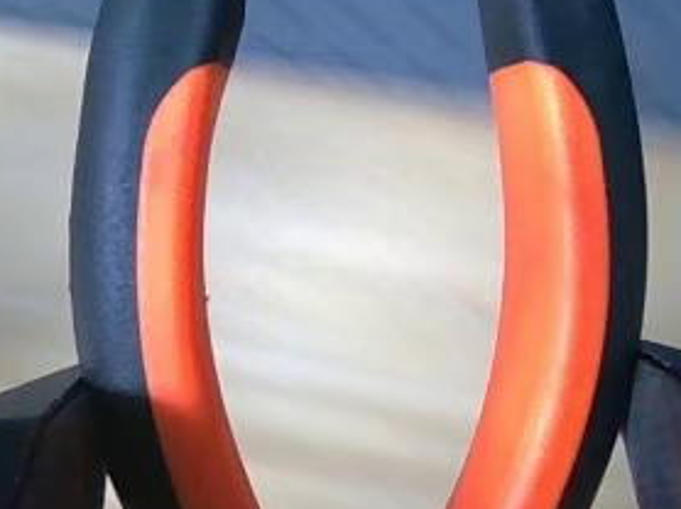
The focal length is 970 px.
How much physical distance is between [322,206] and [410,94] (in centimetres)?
4.7

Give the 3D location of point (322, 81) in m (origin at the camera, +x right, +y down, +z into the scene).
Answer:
(-0.006, -0.053, 0.303)

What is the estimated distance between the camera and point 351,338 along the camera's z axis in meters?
0.27

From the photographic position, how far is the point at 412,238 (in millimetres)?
278

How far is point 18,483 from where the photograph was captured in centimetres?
7.1

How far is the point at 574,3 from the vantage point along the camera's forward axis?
0.10 metres

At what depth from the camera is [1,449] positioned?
74mm

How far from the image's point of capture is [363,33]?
28.4 centimetres

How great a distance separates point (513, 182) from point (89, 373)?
4.4cm

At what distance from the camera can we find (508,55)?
0.10 metres

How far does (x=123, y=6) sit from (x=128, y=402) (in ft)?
0.12

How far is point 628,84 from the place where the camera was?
97mm

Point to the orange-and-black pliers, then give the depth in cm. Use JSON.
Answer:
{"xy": [175, 277], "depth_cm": 8.8}

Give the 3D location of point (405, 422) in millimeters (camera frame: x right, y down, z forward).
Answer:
(17, 44, 254)
